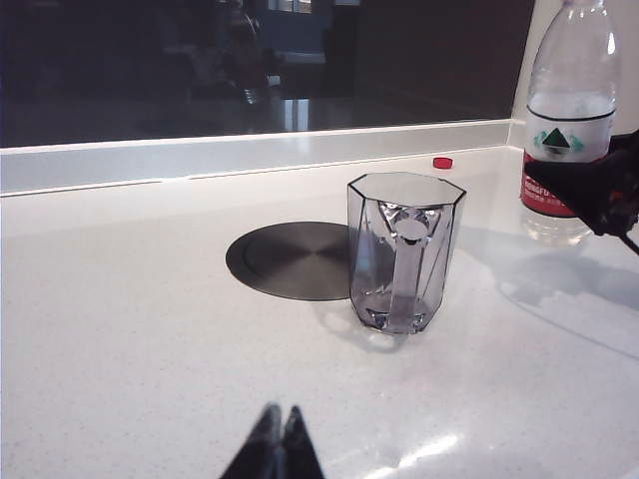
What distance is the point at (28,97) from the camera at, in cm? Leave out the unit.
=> 54.7
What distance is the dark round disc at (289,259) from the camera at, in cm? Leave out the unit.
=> 43.5
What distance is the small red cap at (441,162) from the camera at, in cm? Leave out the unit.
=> 77.5
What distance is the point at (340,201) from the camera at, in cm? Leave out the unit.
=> 60.4
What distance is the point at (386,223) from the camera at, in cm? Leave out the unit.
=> 29.3
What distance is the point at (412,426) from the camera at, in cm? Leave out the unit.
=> 25.6
